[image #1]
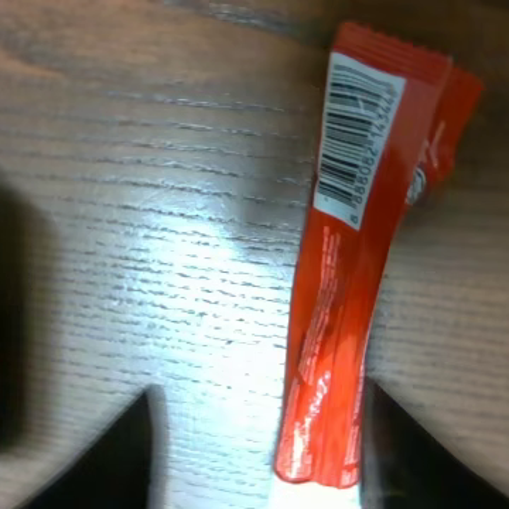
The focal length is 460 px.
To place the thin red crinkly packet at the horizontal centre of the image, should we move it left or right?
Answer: left
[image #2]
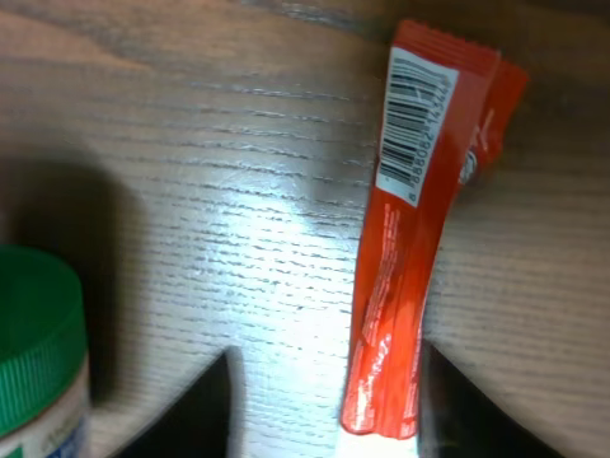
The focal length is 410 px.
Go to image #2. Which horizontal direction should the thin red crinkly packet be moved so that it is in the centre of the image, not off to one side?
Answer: left
